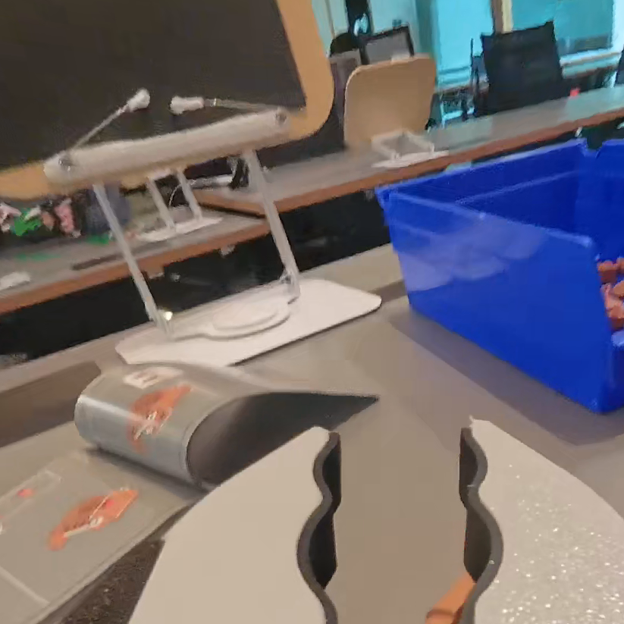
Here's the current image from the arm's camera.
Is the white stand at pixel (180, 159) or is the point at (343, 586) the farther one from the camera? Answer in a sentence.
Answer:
The white stand at pixel (180, 159) is the farther one.
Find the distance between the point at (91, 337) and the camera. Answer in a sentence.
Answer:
The point at (91, 337) sits about 187.4 cm away.
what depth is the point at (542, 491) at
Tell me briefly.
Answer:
Around 9.5 cm.
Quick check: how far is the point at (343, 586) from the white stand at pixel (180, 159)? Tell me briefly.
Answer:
Estimated: 44.8 cm.
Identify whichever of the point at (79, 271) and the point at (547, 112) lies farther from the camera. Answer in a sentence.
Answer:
The point at (547, 112) is the more distant one.
